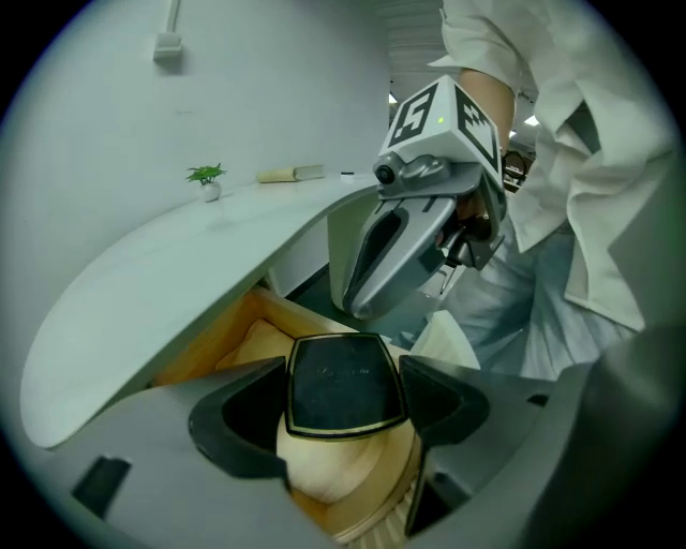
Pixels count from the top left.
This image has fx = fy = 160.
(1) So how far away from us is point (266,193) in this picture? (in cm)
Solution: I'd estimate 32.9 cm.
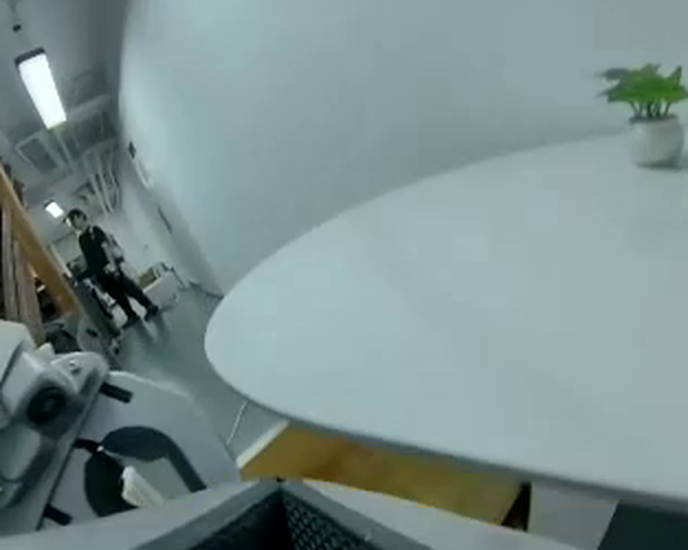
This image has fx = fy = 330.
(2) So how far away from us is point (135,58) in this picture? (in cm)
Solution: I'd estimate 187.4 cm.
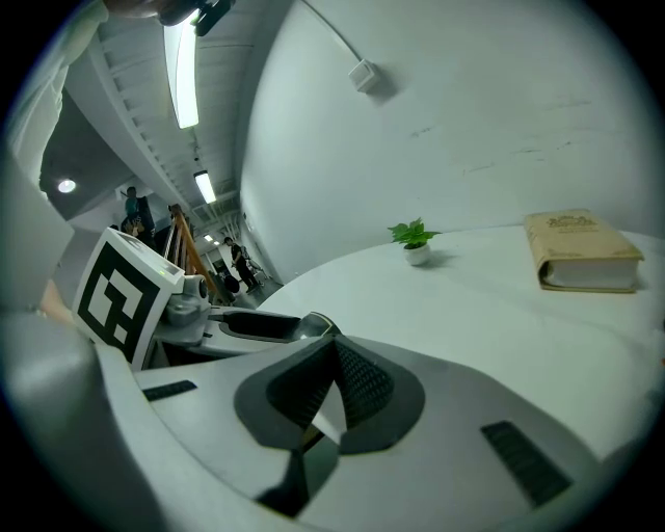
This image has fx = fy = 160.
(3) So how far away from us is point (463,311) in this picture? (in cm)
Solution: I'd estimate 17.4 cm.
